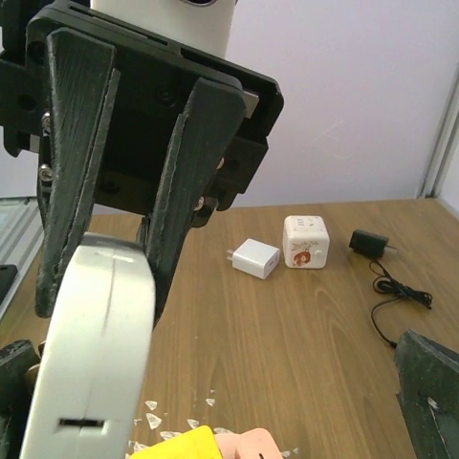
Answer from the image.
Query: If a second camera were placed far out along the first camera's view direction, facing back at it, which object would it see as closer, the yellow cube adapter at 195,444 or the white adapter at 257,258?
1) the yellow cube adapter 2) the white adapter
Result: 2
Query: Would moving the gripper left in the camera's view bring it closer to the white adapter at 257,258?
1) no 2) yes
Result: 1
